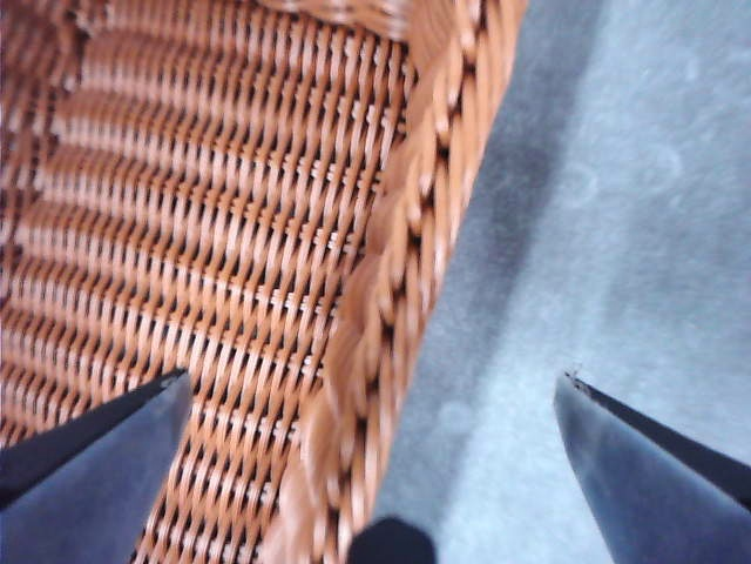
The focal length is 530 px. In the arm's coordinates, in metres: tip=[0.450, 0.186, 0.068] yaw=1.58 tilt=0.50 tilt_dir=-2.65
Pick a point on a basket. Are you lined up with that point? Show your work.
Basket: pixel (238, 179)
Going straight down, the gripper lands at: (384, 382)
Offset right in the image ~ -0.060 m
Offset up in the image ~ 0.064 m
Image right, in the arm's axes = (cos(yaw), sin(yaw)) = (cos(1.58), sin(1.58)) = (-0.009, 1.000)
Image up, in the arm's axes = (-sin(yaw), cos(yaw)) = (-1.000, -0.009)
Move = offset right * image right + offset up * image up = -0.060 * (-0.009, 1.000) + 0.064 * (-1.000, -0.009) = (-0.063, -0.061) m
Target = tip + move = (0.450, 0.186) + (-0.063, -0.061) = (0.387, 0.125) m
Length of the move = sqrt((-0.063)**2 + (-0.061)**2) = 0.088 m
Lined up (within 0.02 m)? 0.088 >= 0.02, so no
